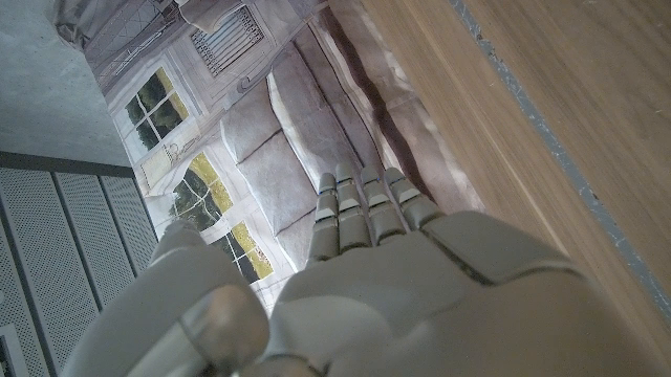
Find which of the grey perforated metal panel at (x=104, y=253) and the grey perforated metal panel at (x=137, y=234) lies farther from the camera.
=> The grey perforated metal panel at (x=137, y=234).
